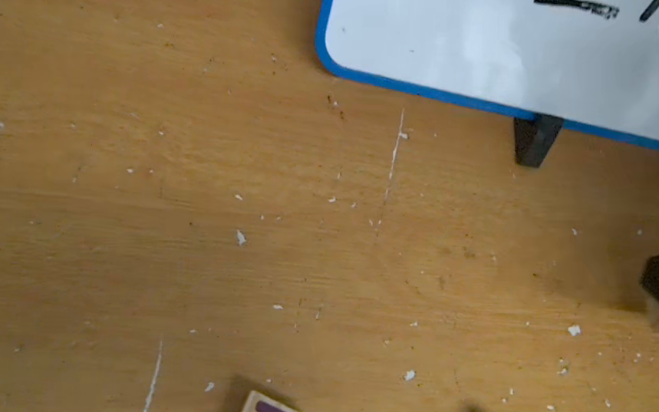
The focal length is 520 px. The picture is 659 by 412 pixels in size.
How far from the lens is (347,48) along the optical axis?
286 mm

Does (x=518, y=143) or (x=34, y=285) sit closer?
(x=34, y=285)

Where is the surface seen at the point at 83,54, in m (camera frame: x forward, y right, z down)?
(0.274, -0.132, -0.075)

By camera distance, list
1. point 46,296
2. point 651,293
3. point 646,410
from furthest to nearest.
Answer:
point 646,410 → point 651,293 → point 46,296

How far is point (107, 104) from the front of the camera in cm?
26.7

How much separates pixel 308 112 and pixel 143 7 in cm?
10.8

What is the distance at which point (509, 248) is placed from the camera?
0.30 meters

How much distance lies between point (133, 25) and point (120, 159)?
7.8 centimetres

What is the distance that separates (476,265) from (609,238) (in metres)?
0.10

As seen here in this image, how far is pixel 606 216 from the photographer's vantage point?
0.33 m

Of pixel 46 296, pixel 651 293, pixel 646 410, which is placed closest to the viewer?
pixel 46 296

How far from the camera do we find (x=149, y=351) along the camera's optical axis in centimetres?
22.6

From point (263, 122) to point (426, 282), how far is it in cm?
12.1

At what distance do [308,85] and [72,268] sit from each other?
159mm

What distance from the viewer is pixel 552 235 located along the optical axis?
12.34 inches

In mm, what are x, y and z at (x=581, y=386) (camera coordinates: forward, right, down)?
(281, 136, 93)

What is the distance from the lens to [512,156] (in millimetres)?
328

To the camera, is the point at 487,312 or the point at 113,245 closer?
the point at 113,245

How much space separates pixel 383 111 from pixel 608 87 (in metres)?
0.13

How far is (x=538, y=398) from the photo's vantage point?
27.1cm

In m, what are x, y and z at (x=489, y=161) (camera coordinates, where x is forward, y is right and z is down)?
(0.322, 0.095, -0.023)

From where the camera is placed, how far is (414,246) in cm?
28.5

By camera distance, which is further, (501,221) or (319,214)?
(501,221)
